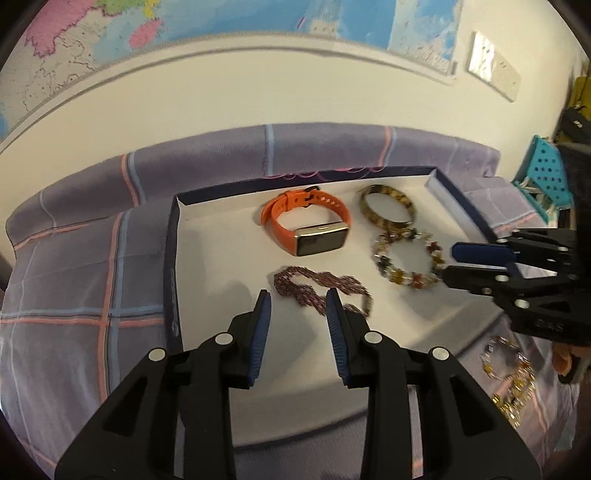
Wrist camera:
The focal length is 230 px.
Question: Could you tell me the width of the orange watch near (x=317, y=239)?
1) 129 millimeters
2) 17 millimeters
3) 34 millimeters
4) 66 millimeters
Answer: 4

